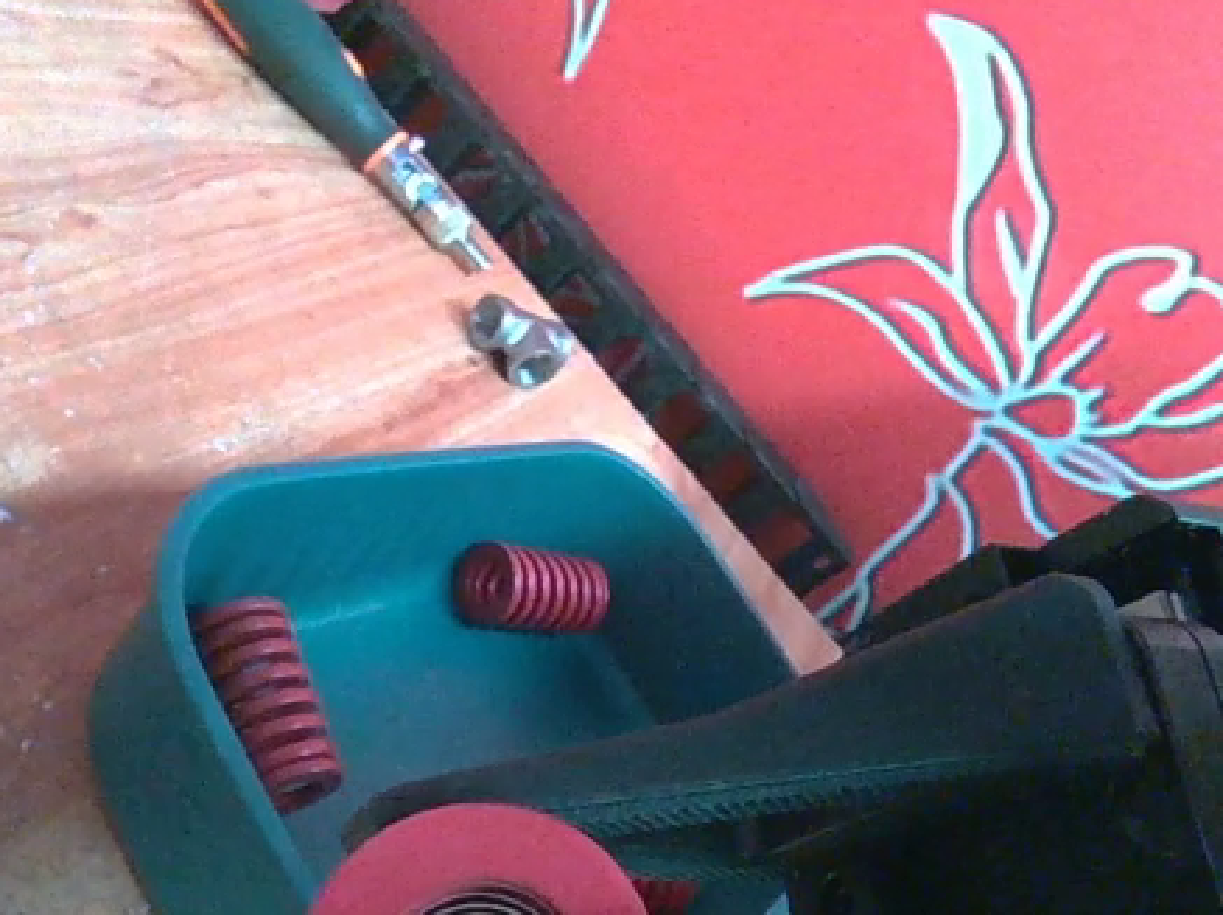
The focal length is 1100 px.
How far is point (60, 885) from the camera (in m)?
0.243
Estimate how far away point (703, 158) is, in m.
0.628
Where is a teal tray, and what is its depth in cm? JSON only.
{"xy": [356, 541], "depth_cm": 32.5}
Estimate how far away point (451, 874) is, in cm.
8.8
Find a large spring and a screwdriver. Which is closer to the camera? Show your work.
Large spring: at (250, 653), depth: about 27.8 cm
Screwdriver: at (261, 15), depth: about 49.0 cm
Compare the depths: 27.8 < 49.0
Closer: large spring
